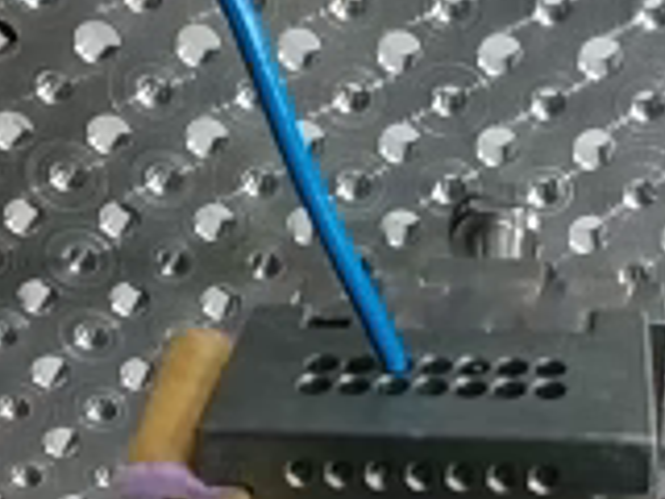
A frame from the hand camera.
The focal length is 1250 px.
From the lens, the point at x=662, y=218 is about 26cm away.
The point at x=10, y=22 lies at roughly 25cm from the camera.
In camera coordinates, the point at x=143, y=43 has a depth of 25cm.
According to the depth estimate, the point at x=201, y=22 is 25cm from the camera.
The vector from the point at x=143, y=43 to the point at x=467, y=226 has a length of 8cm.
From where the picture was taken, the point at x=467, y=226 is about 26cm away.
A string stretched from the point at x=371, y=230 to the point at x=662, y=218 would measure 6cm.
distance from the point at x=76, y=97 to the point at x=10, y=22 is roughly 2cm
